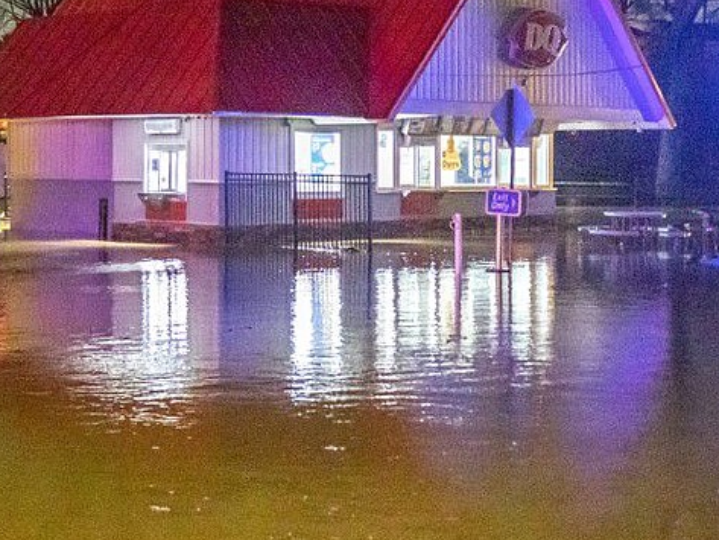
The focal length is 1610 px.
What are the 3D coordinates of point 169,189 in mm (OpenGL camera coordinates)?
(-4172, 1774, -35385)

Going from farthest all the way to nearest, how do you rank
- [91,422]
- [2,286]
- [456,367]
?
[2,286], [456,367], [91,422]

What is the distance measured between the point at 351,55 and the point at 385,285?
12.8m

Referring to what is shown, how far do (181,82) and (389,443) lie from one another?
23.6 m

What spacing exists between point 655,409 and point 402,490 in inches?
142

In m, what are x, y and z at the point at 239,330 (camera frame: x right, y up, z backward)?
(-1.32, -0.67, -17.84)

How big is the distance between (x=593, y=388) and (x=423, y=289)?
9604 mm

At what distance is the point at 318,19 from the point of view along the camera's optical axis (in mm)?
35434

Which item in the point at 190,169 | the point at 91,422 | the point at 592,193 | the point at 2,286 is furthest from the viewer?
the point at 592,193

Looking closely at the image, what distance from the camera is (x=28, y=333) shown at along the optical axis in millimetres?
17394

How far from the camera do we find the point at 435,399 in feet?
42.6

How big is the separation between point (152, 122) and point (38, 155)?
5.37 m

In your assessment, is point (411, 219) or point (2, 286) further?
point (411, 219)

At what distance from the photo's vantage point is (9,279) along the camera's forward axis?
24.6 meters

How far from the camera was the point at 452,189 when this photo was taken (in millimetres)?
39012

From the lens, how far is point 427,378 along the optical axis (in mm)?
14202

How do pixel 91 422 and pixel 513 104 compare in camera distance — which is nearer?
pixel 91 422

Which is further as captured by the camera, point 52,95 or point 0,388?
point 52,95

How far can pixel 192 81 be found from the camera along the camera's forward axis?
3352 cm

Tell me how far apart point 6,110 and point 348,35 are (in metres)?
9.11

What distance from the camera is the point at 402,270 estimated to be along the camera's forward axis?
2693 cm

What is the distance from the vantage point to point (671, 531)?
28.2ft

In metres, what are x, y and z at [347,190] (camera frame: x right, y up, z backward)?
(-0.27, 1.78, -36.10)
